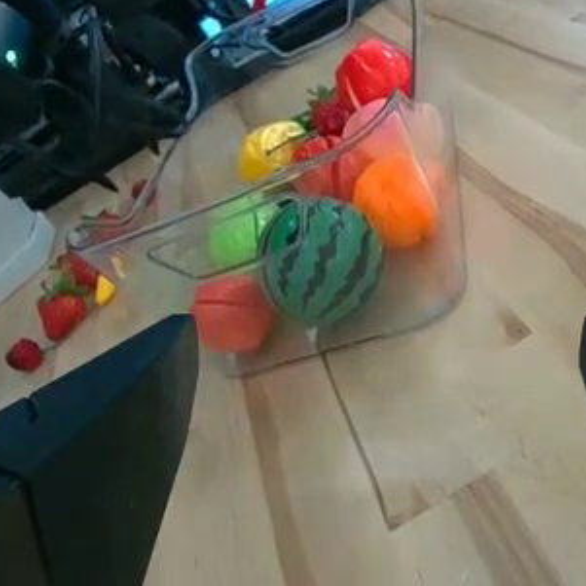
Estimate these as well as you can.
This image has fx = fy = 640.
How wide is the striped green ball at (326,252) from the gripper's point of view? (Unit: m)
0.055 m.
